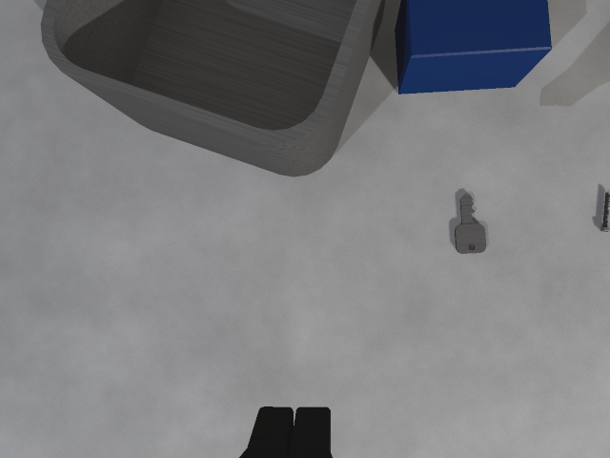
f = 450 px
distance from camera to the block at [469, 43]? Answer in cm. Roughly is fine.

approximately 23 cm

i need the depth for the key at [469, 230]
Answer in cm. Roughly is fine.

approximately 27 cm

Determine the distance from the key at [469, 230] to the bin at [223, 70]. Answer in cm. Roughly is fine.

approximately 19 cm

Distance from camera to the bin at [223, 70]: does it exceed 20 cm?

yes

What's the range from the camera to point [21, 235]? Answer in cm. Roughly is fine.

approximately 30 cm

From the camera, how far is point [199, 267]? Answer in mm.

approximately 291 mm

